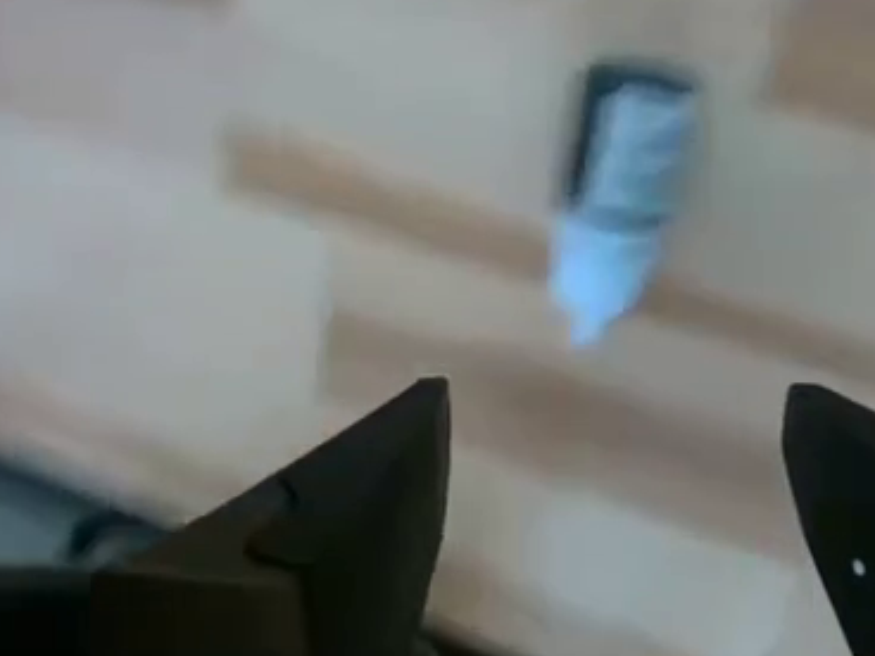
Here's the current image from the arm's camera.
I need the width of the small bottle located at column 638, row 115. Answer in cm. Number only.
2
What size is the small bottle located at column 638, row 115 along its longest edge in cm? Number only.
5
